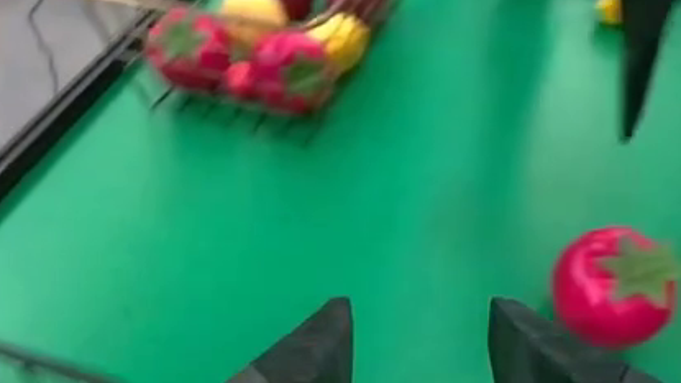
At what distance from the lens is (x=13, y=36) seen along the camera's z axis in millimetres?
2292

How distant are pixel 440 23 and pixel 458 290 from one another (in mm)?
324

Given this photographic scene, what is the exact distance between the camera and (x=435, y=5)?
58.7 centimetres

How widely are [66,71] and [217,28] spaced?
1909 millimetres

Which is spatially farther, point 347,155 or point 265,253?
point 347,155

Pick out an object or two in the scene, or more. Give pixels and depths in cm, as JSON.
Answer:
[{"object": "tomato", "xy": [612, 283], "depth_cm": 27.2}]

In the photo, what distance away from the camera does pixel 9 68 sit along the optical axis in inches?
84.36

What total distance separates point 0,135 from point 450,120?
1.873 m

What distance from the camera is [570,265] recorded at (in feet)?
0.948

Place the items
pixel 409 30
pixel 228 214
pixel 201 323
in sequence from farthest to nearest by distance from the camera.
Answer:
pixel 409 30, pixel 228 214, pixel 201 323

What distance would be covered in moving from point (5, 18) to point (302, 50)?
98.13 inches

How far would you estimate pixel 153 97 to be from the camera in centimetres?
50.2

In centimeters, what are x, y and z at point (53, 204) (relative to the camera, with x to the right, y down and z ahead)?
(-22.0, 1.1, 42.1)

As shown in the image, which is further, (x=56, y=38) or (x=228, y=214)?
(x=56, y=38)

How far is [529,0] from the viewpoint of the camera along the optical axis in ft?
1.918

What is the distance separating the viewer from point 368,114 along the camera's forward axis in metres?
0.469

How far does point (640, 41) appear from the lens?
0.222 meters

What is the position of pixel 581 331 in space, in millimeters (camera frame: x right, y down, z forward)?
(134, 77, 282)
